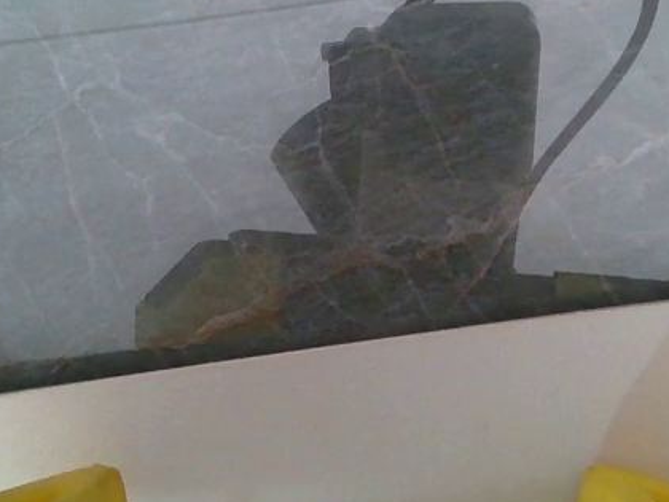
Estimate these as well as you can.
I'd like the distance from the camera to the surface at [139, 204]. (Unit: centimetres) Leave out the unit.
9.7

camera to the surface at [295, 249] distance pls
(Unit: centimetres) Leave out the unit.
9.6

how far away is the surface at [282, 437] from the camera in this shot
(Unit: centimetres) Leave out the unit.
9.9

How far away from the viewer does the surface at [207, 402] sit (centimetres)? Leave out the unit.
9.9

